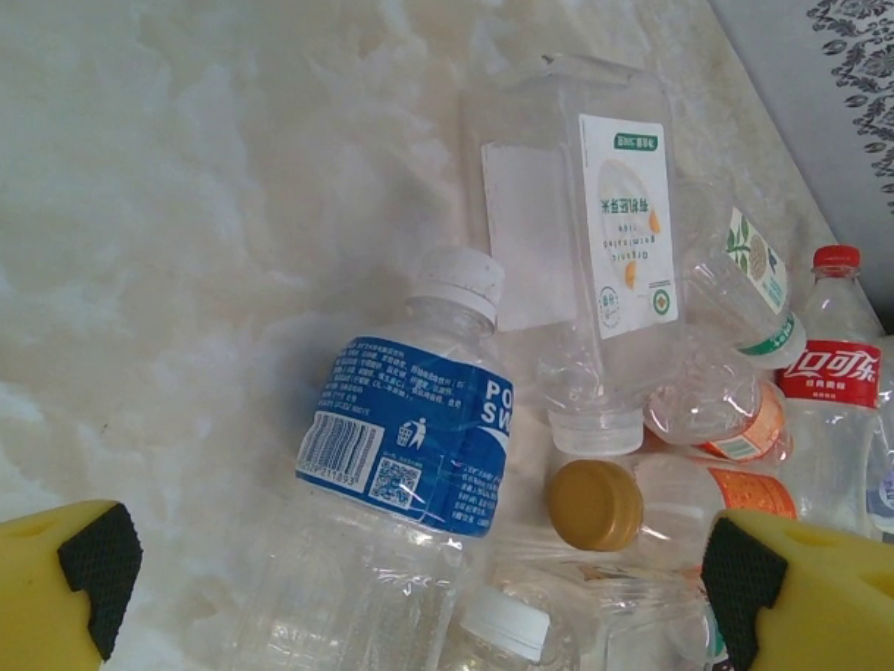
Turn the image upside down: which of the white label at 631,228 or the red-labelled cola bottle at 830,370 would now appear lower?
the white label

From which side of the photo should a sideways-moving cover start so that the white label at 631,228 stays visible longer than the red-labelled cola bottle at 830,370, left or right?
right

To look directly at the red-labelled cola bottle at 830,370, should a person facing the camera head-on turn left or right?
left

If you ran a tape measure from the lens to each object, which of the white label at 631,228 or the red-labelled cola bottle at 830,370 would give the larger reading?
the red-labelled cola bottle

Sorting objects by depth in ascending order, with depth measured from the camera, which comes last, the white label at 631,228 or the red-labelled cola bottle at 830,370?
the red-labelled cola bottle

